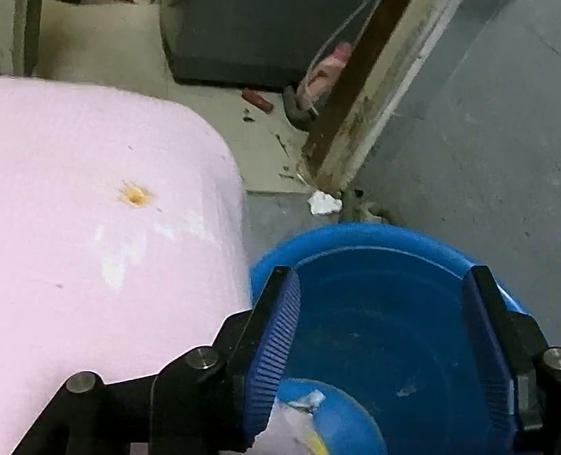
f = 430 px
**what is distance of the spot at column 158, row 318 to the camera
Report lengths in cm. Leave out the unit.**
14.2

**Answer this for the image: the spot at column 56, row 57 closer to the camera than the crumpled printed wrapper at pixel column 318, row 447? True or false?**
False.

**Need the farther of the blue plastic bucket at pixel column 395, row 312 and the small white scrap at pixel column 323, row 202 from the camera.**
small white scrap

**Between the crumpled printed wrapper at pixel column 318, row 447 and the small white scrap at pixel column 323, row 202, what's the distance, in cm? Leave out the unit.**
59.6

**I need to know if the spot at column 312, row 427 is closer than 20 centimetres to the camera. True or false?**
False.

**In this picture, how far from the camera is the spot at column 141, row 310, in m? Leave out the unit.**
0.141

